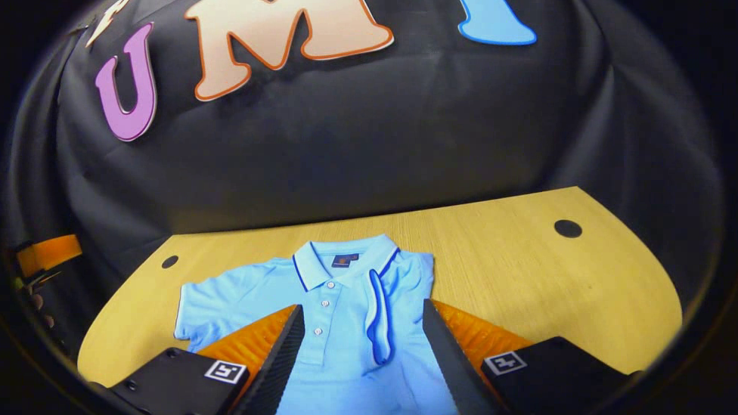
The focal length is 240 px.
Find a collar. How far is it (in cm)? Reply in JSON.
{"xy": [376, 248], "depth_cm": 38.1}
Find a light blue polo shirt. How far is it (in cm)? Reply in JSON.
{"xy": [345, 382], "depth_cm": 19.1}
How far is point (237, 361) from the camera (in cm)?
7.1
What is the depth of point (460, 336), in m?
0.09
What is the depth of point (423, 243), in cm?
38.1
